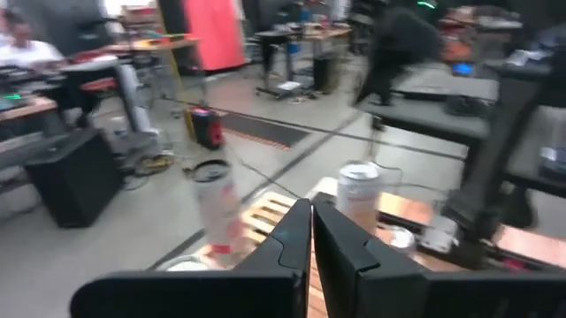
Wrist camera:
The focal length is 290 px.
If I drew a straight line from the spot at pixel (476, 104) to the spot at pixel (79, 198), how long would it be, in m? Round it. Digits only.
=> 2.4
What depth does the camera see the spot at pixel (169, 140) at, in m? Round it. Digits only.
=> 3.5
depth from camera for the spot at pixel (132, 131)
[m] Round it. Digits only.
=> 3.4
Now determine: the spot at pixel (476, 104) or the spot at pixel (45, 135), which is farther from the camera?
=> spot at pixel (45, 135)
